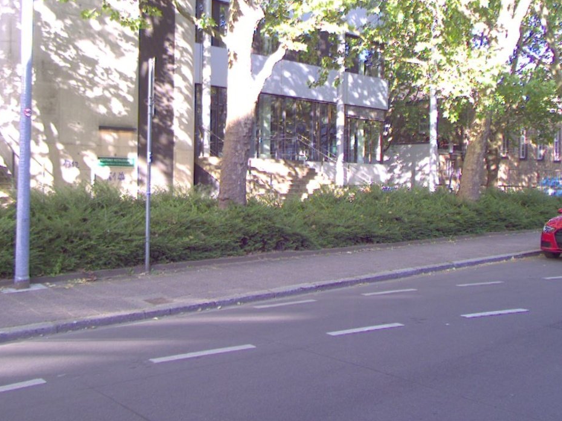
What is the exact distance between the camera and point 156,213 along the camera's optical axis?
1036 cm

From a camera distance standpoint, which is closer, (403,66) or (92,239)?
(92,239)

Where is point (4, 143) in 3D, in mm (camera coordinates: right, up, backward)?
(-7564, 1765, -15778)

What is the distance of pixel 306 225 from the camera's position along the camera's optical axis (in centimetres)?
1271

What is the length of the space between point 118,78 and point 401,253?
10.0 m

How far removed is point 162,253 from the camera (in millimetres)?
9683

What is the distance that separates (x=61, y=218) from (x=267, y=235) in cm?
379

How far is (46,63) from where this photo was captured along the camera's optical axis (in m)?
16.0

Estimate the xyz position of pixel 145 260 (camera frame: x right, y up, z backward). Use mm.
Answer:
(-2153, -758, -9397)

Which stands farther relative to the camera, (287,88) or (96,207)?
(287,88)

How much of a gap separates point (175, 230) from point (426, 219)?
24.7 ft

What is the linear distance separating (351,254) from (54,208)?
5.75 metres

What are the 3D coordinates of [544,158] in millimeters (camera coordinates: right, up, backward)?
(23588, 4575, -56165)

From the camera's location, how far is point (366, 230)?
43.3ft

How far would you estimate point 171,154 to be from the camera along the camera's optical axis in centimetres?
1906

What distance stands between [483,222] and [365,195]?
11.8 ft

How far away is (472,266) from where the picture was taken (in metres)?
11.9

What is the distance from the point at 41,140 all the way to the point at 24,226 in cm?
826

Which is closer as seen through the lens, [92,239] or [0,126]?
[92,239]

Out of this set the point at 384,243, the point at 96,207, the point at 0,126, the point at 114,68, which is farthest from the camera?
the point at 114,68

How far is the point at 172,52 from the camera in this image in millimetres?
18894

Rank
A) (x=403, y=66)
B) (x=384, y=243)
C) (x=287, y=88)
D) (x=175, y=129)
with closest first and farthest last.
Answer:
(x=384, y=243), (x=175, y=129), (x=287, y=88), (x=403, y=66)

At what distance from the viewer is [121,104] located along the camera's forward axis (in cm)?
1768
